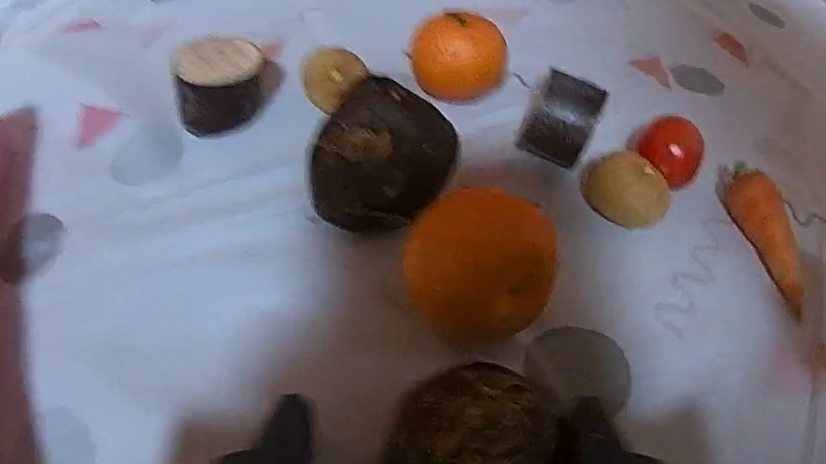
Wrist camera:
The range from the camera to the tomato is 17.6 centimeters.
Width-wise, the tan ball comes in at 3.0 centimeters.
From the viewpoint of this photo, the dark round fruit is 10.3 centimeters away.
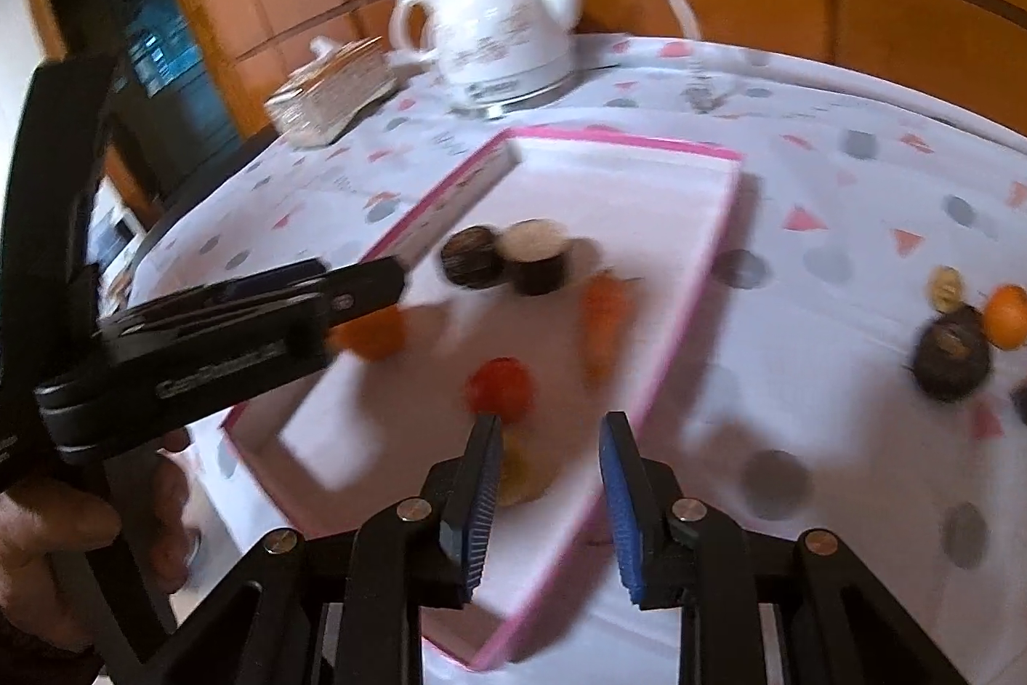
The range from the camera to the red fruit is 18.2 centimeters.
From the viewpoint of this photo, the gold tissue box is 51.5 centimeters away.
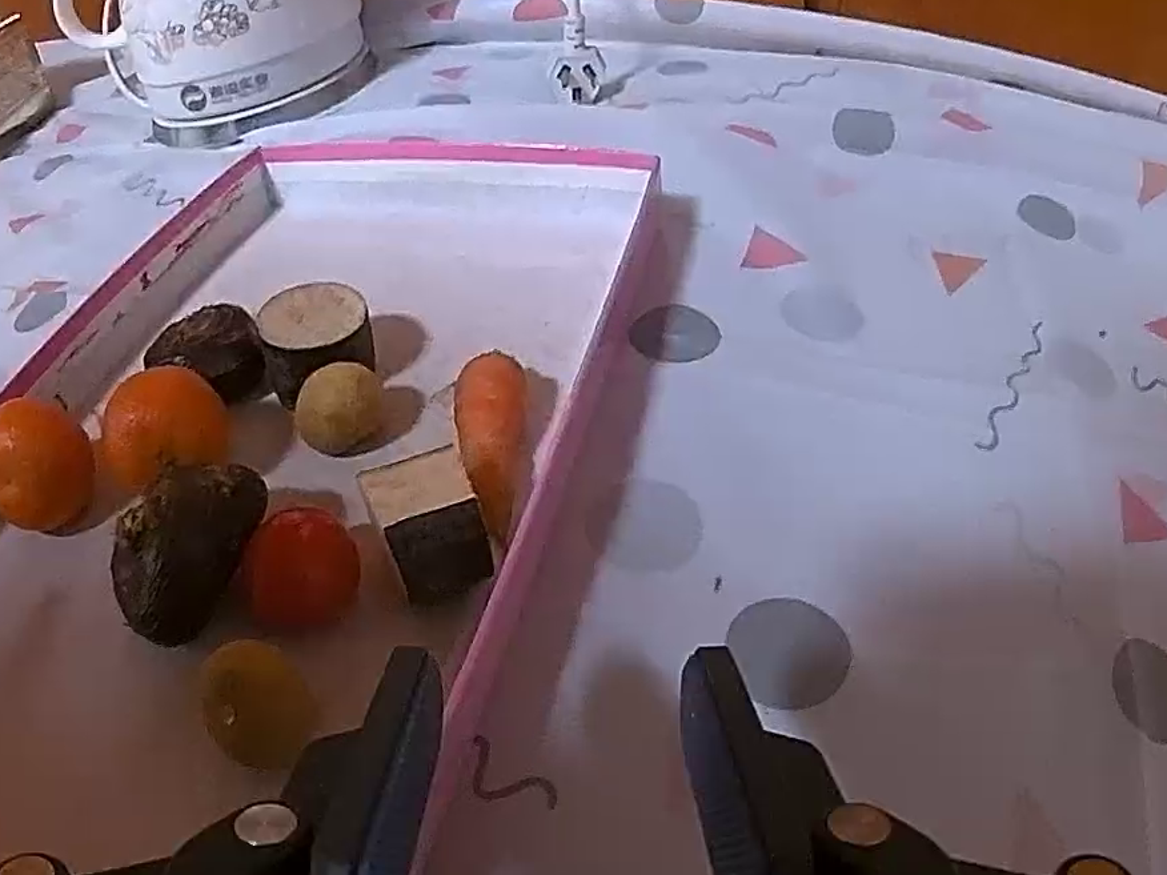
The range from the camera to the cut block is 18.4 centimeters.
